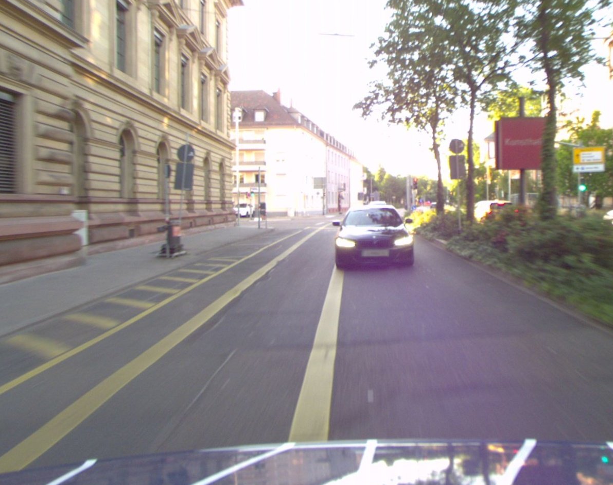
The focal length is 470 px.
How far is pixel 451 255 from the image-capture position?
13543 mm

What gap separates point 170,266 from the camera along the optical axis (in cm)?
1410

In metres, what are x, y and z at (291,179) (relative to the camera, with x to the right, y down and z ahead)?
(-1.40, -7.94, 58.96)

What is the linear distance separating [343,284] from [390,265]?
9.42 ft

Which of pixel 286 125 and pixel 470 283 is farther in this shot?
pixel 286 125

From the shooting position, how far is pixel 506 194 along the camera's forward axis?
56809 mm

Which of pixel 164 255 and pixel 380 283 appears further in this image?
pixel 164 255

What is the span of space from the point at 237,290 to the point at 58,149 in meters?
6.07

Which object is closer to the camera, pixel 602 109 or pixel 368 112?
pixel 368 112

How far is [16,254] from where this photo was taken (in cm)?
1057

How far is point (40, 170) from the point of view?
37.7ft

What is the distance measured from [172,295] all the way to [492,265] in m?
6.71

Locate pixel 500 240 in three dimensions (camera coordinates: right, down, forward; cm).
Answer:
(451, -4, 1027)

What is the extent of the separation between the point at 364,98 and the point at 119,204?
36.6ft

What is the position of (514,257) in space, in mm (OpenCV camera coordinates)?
(3903, 290, 8261)

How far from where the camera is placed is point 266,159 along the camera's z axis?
195 ft

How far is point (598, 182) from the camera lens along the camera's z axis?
3119 cm

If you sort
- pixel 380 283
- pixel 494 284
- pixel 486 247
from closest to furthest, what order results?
pixel 494 284, pixel 380 283, pixel 486 247

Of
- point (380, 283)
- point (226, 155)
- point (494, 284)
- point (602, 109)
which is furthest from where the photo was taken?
point (602, 109)

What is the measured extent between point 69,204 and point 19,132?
6.93 ft

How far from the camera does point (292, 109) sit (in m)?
61.1

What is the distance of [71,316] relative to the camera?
8532mm

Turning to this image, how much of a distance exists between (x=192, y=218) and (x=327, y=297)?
57.7ft
